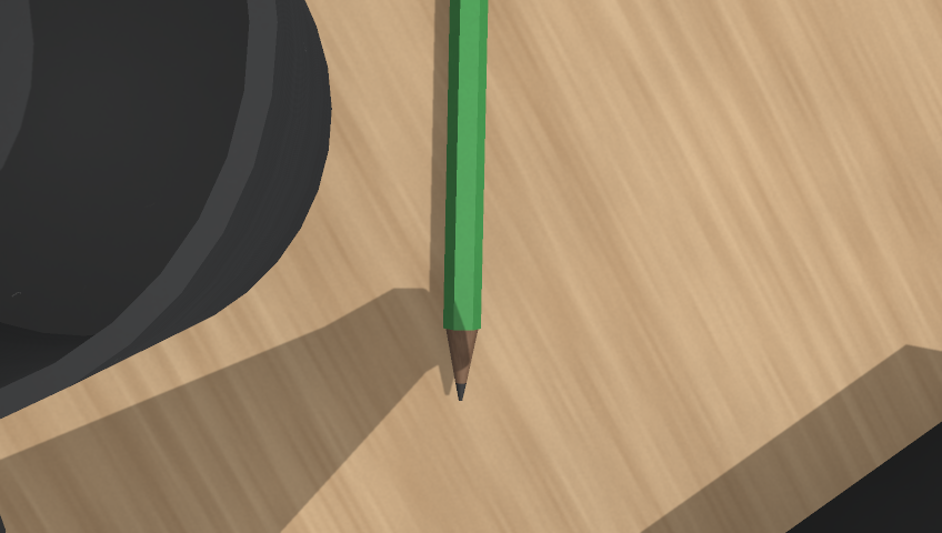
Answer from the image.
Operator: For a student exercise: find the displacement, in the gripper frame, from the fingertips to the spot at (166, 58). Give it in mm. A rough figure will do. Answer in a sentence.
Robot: Go 57 mm to the left, 17 mm up and 92 mm forward.
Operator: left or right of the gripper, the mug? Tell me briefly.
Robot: left
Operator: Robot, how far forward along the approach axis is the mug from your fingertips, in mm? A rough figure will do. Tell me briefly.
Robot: 82 mm ahead.
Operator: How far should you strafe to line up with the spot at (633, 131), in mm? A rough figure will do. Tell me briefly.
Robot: Around 30 mm to the right.
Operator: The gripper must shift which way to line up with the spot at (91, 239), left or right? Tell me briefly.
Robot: Left, as far as I can tell.
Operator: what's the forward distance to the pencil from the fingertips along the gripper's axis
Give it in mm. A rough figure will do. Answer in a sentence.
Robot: It's 84 mm.
